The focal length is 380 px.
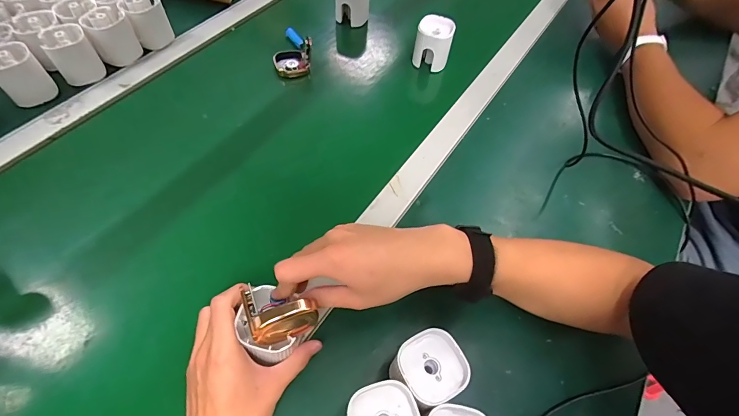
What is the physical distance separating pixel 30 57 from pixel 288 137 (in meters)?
0.357

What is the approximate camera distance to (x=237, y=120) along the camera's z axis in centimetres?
55.3

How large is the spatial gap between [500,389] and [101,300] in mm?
419

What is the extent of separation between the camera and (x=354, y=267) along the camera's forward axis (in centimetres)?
30.2

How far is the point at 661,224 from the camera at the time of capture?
484 mm

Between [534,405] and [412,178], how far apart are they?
0.924 feet

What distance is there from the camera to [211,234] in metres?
0.467

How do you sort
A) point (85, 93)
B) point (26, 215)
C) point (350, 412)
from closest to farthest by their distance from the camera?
point (350, 412) < point (26, 215) < point (85, 93)

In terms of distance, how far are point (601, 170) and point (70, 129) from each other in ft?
2.362

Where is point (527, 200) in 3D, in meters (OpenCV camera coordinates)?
(0.209, -0.009, 0.500)

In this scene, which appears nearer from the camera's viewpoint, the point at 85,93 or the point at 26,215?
the point at 26,215

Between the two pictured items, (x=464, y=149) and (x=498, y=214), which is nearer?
(x=498, y=214)

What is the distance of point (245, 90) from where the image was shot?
1.932 feet

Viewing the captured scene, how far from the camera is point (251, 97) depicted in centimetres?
58.0

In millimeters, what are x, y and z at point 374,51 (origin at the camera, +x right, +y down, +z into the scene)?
(9, -270, 652)

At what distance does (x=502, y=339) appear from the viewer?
0.392 meters

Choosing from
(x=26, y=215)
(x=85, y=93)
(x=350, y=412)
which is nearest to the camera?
(x=350, y=412)

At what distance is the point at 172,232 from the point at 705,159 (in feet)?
2.177

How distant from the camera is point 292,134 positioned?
1.805ft

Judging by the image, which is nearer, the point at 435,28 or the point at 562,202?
the point at 562,202

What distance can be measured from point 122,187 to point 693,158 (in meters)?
0.729

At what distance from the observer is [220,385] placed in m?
0.290

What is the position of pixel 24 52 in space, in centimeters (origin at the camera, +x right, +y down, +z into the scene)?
(-46.6, -21.1, 50.6)
